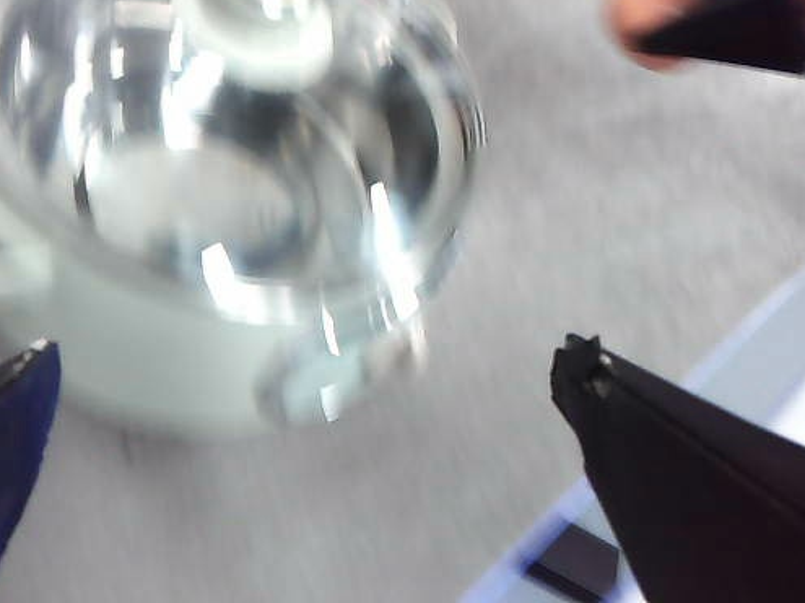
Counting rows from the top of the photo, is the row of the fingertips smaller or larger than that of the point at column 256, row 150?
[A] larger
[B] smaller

[A] larger

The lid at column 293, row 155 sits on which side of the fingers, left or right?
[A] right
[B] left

[B] left

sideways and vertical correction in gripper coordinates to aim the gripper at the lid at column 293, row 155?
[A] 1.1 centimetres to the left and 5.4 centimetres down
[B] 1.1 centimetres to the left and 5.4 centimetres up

[A] 1.1 centimetres to the left and 5.4 centimetres down

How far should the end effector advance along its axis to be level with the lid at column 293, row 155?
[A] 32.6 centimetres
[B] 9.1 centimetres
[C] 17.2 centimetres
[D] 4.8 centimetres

[A] 32.6 centimetres

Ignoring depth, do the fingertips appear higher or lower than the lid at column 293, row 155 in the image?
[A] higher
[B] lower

[B] lower

